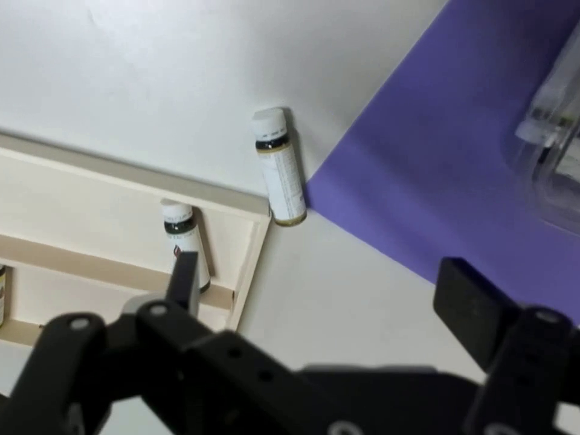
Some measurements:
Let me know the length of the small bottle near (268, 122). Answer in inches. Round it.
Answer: 3
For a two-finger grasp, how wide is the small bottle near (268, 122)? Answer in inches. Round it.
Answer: 1
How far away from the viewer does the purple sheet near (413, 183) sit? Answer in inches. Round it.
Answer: 12
